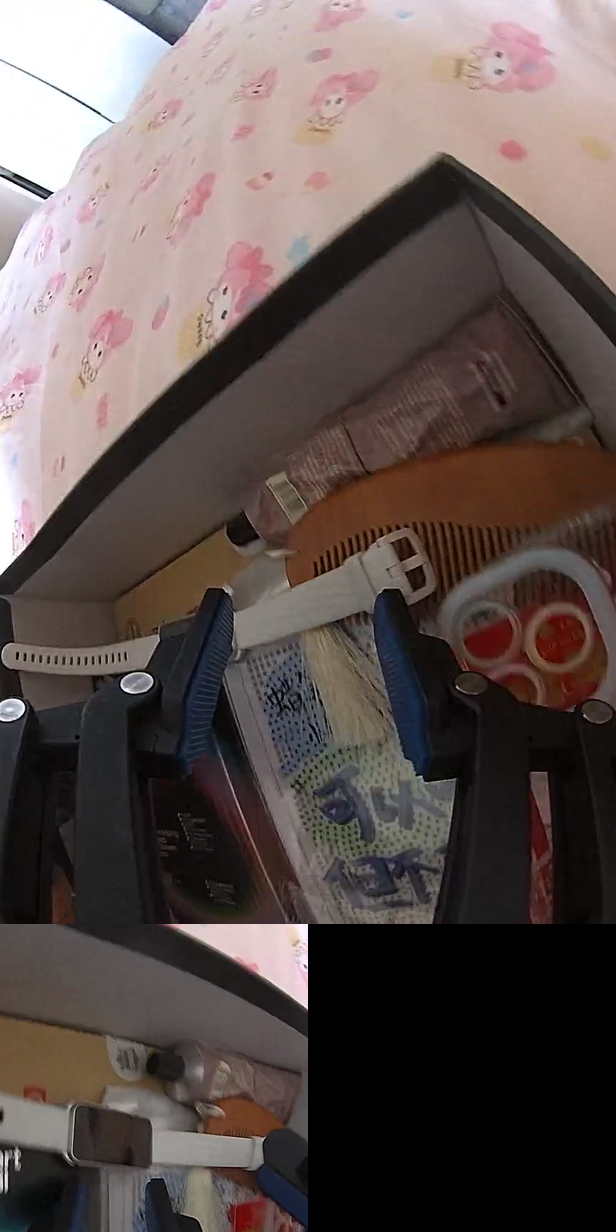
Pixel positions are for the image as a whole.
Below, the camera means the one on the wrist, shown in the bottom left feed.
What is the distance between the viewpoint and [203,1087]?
0.176 metres

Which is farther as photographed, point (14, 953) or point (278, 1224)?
point (278, 1224)

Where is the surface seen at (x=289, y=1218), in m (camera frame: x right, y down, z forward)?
(0.089, 0.087, 0.193)

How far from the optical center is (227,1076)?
7.26 inches

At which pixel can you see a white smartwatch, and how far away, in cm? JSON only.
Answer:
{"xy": [110, 1136], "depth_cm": 12.1}

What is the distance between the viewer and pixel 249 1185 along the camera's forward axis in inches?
7.42

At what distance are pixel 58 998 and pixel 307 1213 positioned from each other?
15.9 centimetres

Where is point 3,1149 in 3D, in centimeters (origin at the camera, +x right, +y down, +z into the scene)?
(-5.1, 2.4, 10.5)

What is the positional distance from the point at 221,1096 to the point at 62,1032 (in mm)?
90

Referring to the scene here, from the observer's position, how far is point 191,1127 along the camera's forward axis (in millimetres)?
184

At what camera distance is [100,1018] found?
145 mm

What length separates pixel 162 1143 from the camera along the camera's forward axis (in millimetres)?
142

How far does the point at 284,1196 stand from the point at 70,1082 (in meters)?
0.125

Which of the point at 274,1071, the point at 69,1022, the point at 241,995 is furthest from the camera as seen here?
the point at 274,1071

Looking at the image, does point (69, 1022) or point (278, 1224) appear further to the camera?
point (278, 1224)

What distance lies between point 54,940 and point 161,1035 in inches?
3.43

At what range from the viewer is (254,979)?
11.4 centimetres

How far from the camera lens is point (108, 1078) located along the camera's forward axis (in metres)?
0.166
